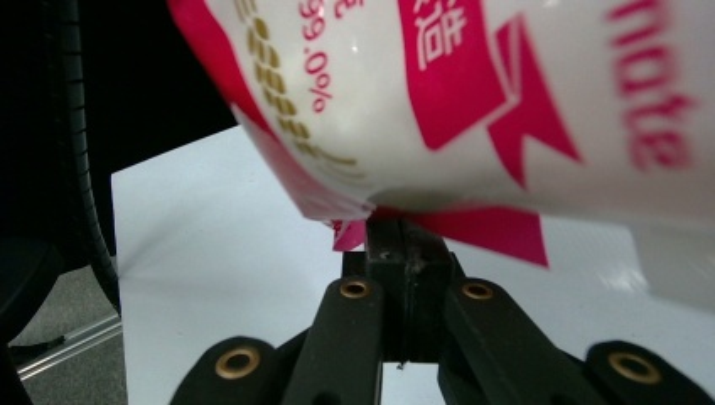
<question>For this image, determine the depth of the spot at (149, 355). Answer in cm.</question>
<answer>19.5 cm</answer>
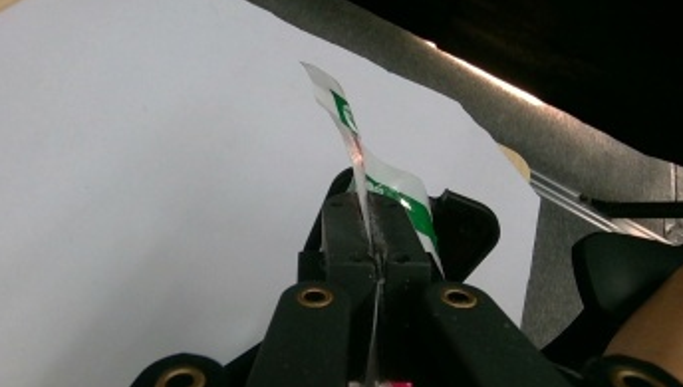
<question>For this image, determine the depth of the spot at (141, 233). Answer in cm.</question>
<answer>29.3 cm</answer>
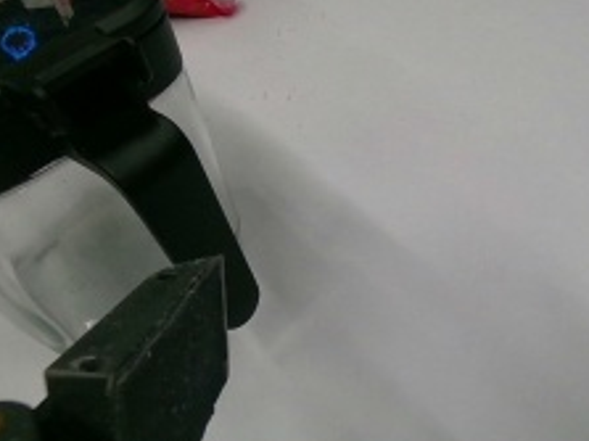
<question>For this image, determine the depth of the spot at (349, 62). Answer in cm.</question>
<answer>27.5 cm</answer>
